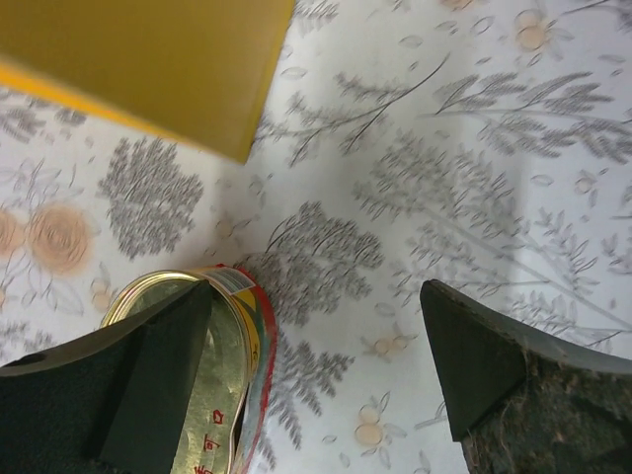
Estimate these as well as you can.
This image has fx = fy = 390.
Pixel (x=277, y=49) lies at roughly 18.2 cm from the camera.
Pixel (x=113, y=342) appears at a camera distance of 8.6 cm.
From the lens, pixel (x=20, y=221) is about 21.5 cm away.
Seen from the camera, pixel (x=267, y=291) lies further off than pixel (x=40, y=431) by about 13.0 cm.
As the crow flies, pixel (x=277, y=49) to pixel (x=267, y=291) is 11.6 cm.
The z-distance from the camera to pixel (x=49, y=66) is 8.1 cm.
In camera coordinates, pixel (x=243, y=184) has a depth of 19.1 cm.
